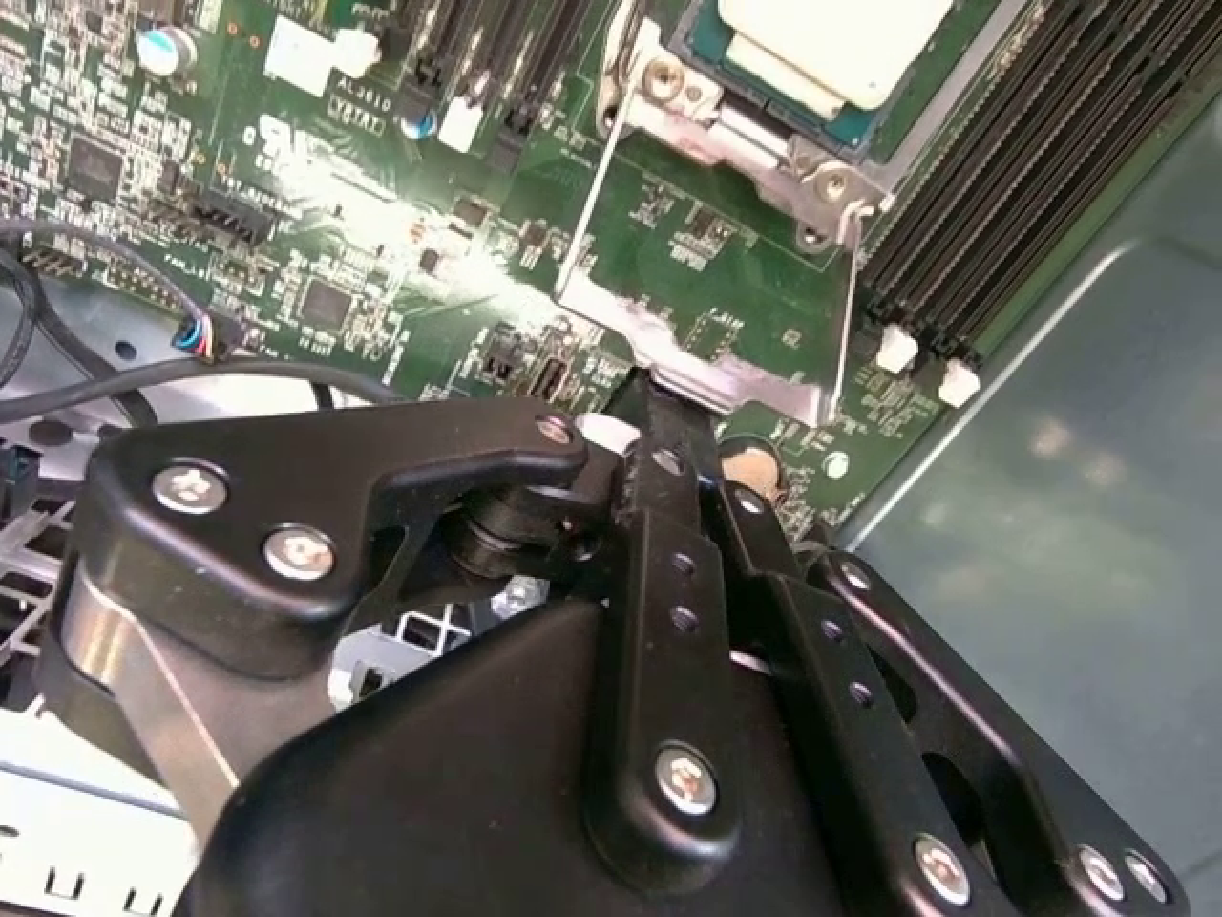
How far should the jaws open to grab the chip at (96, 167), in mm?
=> 12 mm wide.
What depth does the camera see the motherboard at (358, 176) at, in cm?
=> Looks like 17.7 cm.
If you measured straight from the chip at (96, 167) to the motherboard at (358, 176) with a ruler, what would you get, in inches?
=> approx 2.4 in
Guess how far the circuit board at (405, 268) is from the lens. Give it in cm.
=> 18.9 cm from the camera.
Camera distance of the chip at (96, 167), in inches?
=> About 6.9 in from the camera.
